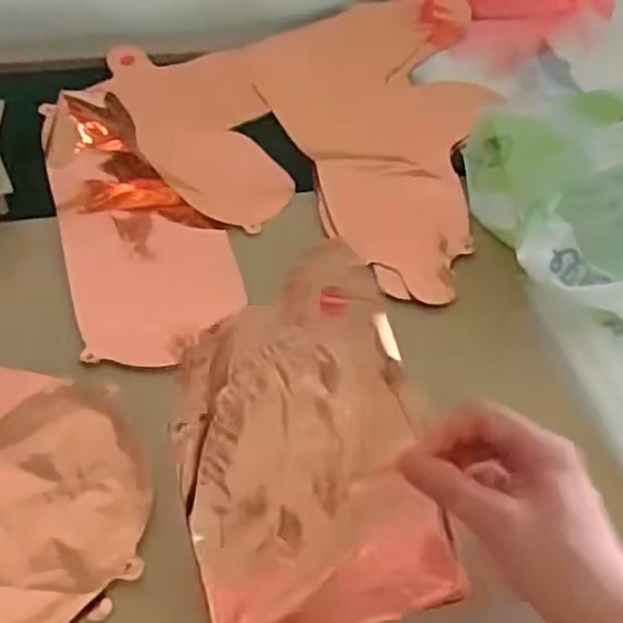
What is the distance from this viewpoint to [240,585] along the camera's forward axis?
379mm

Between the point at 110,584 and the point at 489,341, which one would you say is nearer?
the point at 110,584

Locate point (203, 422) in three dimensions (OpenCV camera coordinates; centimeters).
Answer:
(-5.5, 5.6, 37.5)

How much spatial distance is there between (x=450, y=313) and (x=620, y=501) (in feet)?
0.565

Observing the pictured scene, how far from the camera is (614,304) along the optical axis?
0.507 m

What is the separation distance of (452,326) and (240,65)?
0.398 meters

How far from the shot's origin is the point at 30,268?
606mm

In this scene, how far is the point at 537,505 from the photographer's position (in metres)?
0.328

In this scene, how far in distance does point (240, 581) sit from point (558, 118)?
0.395m

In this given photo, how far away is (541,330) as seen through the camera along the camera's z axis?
0.528 metres

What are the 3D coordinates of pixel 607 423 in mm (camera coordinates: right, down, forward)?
(192, 73, 479)

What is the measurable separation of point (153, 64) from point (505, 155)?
15.28 inches

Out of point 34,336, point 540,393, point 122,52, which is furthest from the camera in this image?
point 122,52

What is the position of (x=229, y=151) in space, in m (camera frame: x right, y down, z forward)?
(-0.075, -0.146, 0.678)

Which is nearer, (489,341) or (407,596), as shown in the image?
(407,596)

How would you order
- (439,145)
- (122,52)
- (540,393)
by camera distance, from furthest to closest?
(122,52)
(439,145)
(540,393)

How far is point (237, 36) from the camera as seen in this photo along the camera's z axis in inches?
36.46

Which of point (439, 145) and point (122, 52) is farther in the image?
point (122, 52)

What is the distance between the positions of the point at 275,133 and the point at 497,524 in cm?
47.9

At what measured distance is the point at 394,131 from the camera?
27.66 inches

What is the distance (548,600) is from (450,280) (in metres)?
0.288

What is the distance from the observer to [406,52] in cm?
79.0

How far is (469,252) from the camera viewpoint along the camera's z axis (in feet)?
1.922
